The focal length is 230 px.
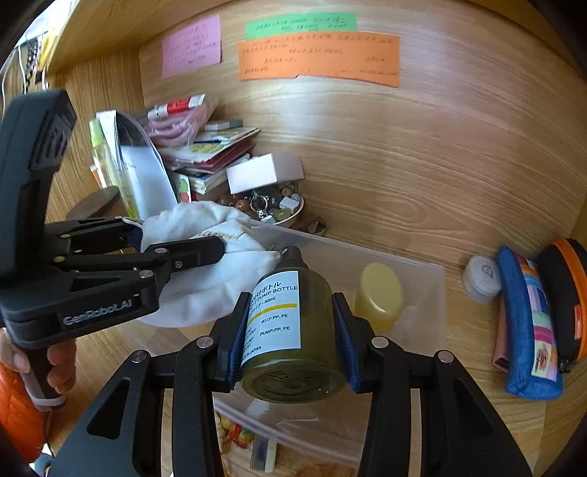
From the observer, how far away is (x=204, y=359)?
0.067 meters

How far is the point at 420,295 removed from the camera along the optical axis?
18.5cm

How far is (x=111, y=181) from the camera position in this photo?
271 mm

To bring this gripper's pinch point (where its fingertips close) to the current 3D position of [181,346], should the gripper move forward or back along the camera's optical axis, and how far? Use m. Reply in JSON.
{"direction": "forward", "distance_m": 0.062}

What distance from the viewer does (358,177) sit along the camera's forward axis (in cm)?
26.9

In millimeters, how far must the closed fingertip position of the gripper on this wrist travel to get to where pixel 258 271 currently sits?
31

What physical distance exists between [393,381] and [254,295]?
0.225ft

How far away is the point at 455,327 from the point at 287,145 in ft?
1.015

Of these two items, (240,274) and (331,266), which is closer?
(240,274)

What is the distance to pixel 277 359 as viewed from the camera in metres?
0.067

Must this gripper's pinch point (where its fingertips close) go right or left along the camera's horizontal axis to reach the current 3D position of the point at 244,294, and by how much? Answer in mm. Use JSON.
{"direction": "left", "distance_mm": 23}

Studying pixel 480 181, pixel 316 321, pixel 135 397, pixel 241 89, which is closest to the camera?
pixel 135 397

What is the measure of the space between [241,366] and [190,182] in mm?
236

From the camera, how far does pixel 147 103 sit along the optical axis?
1.086 feet

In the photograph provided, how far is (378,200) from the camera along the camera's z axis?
0.896ft

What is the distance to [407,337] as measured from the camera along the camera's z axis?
18.1 cm

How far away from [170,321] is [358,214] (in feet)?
0.855

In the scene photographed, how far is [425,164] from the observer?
21.7 centimetres

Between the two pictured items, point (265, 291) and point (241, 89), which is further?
point (241, 89)

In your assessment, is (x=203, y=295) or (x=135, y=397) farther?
(x=203, y=295)

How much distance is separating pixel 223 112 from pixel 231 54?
3.71 inches

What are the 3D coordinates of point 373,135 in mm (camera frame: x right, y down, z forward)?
(97, -126, 229)

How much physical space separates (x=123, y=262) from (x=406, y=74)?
0.941ft

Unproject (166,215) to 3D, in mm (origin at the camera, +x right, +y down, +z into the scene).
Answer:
(-81, -19, 132)

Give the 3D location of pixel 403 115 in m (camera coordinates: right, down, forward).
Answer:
(0.124, -0.142, 0.197)

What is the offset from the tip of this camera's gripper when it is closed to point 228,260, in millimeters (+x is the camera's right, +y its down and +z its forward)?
(-40, -26, 9)

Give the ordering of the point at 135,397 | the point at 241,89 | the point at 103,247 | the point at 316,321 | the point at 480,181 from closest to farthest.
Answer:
the point at 135,397
the point at 316,321
the point at 103,247
the point at 480,181
the point at 241,89
